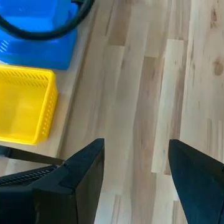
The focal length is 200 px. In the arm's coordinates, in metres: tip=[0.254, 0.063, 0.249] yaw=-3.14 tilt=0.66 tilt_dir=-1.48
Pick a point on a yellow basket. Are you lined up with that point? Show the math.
Yellow basket: at (0, 102)
Going straight down, the gripper lands at: (138, 170)
Error right in the picture ≈ -0.253 m
Error up in the picture ≈ 0.119 m
Picture right, in the arm's axes = (cos(yaw), sin(yaw)) = (cos(-3.14), sin(-3.14)) = (-1.000, -0.002)
Picture up, in the arm's axes = (-sin(yaw), cos(yaw)) = (0.002, -1.000)
Move = error right · picture right + error up · picture up = -0.253 · (-1.000, -0.002) + 0.119 · (0.002, -1.000) = (0.253, -0.118) m
Target = tip + move = (0.254, 0.063) + (0.253, -0.118) = (0.507, -0.055) m
Distance to move = √(0.253² + (-0.118)²) = 0.279 m
Lined up (within 0.02 m)? 0.279 ≥ 0.02, so no
